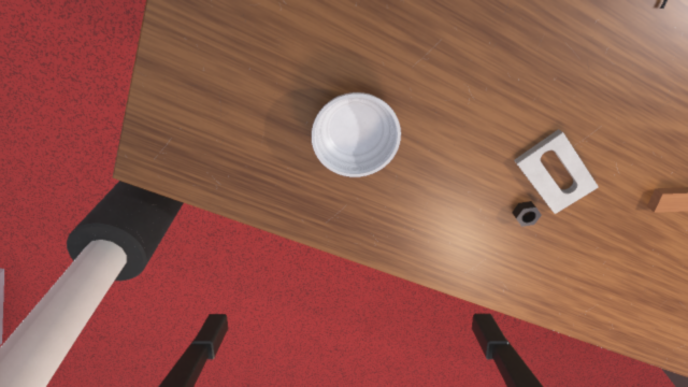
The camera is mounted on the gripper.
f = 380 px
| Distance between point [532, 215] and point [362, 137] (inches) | 9.1 |
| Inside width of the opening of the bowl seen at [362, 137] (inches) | 3.2 |
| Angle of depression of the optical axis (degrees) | 58 |
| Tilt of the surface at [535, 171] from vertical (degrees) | 90 |
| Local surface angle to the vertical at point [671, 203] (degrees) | 90 |
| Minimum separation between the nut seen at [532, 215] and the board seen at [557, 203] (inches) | 0.5 |
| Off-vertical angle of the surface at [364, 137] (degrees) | 90 |
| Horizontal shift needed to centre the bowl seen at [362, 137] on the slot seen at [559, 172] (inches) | 9.2 |
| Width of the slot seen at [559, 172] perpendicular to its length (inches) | 0.7 |
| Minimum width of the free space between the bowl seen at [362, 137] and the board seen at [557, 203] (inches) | 5.5 |
